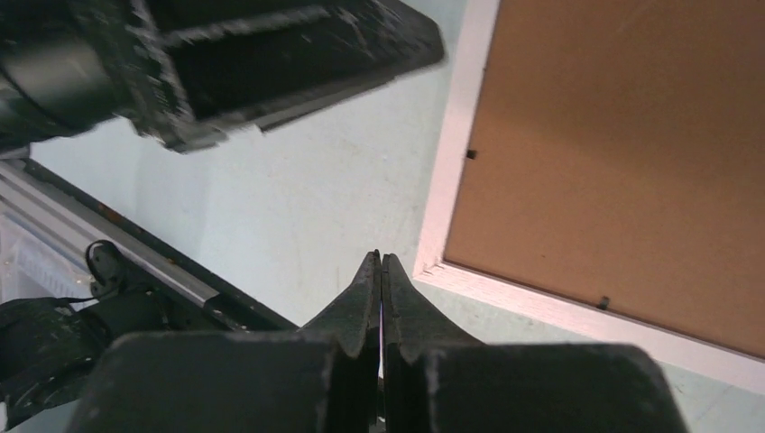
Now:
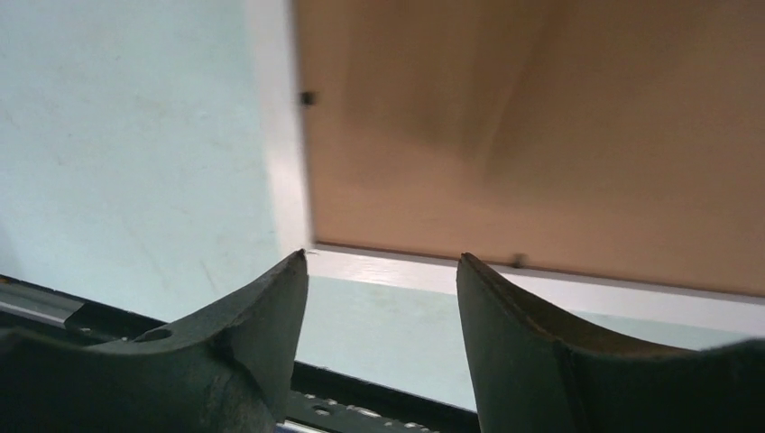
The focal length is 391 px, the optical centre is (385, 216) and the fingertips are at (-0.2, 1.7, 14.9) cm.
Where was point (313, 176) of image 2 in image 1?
[456, 209]
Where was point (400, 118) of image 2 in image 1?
[532, 177]
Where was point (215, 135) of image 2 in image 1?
[387, 173]
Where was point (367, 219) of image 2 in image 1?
[489, 248]
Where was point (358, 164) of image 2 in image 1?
[494, 205]
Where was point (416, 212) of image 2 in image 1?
[528, 248]
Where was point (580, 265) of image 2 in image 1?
[657, 317]
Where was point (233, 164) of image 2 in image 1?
[392, 196]
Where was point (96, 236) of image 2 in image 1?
[266, 234]
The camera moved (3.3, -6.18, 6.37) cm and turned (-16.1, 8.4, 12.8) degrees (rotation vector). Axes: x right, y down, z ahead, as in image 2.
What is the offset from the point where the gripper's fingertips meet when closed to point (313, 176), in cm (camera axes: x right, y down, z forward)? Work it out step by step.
Same point in image 1: (456, 209)
Lens distortion: small
Without the rotation = (456, 209) rotated by (16.1, -8.4, -12.8) degrees = (384, 87)
Parallax in y = 87 - 176 = -89 px
Pixels from centre = 87 - 216 = -129 px
Depth = (focal length * move down - pixels from centre * move ahead) / parallax = (391 * (-6.18) - (-129) * 6.37) / (-89) = (-2416.38 - (-821.73)) / (-89) = -1594.65 / (-89) = 17.9 cm
Right of the camera = (x - centre x) * depth / focal length = (313 - 385) * 17.9 / 391 = -3.3 cm
Down from the camera = (y - centre y) * depth / focal length = (176 - 216) * 17.9 / 391 = -1.8 cm
Offset = (right, down, depth) - fingertips = (-3.3, -1.8, 17.9) - (-0.2, 1.7, 14.9) = (-3.1, -3.5, 3.0) cm
Between the fingers? no
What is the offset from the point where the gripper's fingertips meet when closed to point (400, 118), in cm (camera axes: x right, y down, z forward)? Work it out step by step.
Same point in image 1: (532, 177)
Lens distortion: small
Without the rotation = (532, 177) rotated by (16.1, -8.4, -12.8) degrees = (454, 37)
Parallax in y = 37 - 118 = -81 px
Pixels from centre = 37 - 216 = -179 px
Depth = (focal length * move down - pixels from centre * move ahead) / parallax = (391 * (-6.18) - (-179) * 6.37) / (-81) = (-2416.38 - (-1140.23)) / (-81) = -1276.15 / (-81) = 15.8 cm
Right of the camera = (x - centre x) * depth / focal length = (400 - 385) * 15.8 / 391 = 0.6 cm
Down from the camera = (y - centre y) * depth / focal length = (118 - 216) * 15.8 / 391 = -4.0 cm
Offset = (right, down, depth) - fingertips = (0.6, -4.0, 15.8) - (-0.2, 1.7, 14.9) = (0.8, -5.7, 0.9) cm
Between the fingers? no
